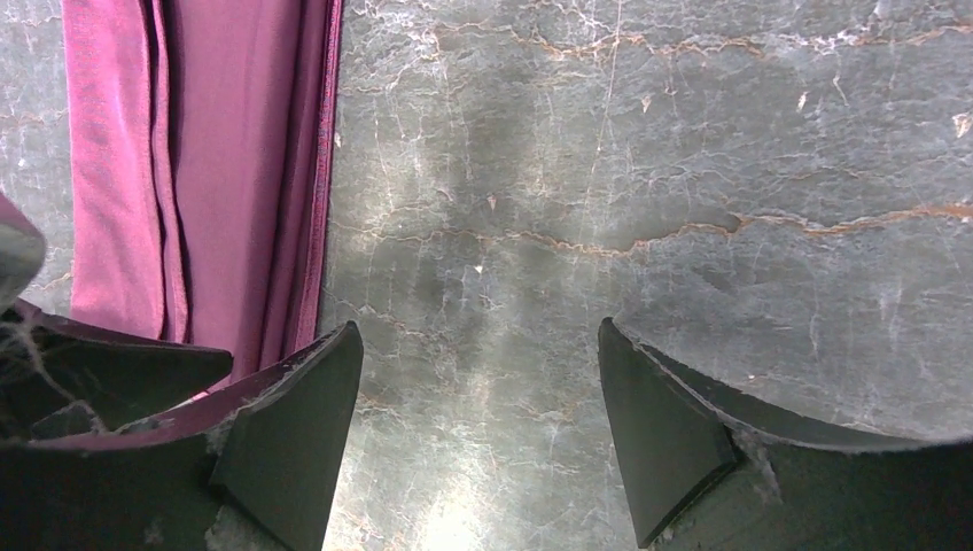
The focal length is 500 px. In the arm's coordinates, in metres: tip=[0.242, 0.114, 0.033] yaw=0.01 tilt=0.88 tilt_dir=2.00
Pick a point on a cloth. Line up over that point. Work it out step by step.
Cloth: pixel (204, 77)
Going straight down, the gripper lands at: (513, 317)
Gap right in the image ≈ -0.154 m
Gap up in the image ≈ 0.100 m
Image right, in the arm's axes = (cos(yaw), sin(yaw)) = (cos(0.01), sin(0.01)) = (1.000, 0.010)
Image up, in the arm's axes = (-sin(yaw), cos(yaw)) = (-0.010, 1.000)
Move = gap right · image right + gap up · image up = -0.154 · (1.000, 0.010) + 0.100 · (-0.010, 1.000) = (-0.155, 0.098) m
New position = tip + move = (0.242, 0.114) + (-0.155, 0.098) = (0.087, 0.212) m
Distance to move = √((-0.155)² + 0.098²) = 0.183 m
Lined up already (within 0.02 m)? 0.183 ≥ 0.02, so no
